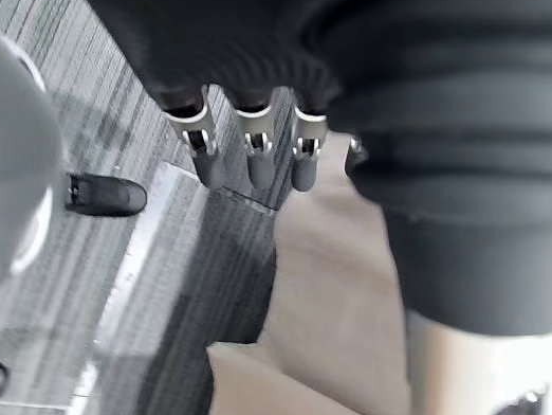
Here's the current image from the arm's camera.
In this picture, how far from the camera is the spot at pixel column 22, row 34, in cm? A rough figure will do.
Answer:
Looks like 52 cm.
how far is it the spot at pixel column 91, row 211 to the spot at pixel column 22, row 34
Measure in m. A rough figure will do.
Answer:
My estimate is 0.29 m.
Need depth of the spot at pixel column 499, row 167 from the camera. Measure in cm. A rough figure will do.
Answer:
Roughly 5 cm.
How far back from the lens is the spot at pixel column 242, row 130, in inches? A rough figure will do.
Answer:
The spot at pixel column 242, row 130 sits about 6 in away.
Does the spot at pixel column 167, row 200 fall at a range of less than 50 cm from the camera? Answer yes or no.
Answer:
no
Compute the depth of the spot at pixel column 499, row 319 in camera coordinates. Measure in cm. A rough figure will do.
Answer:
It's about 6 cm away.
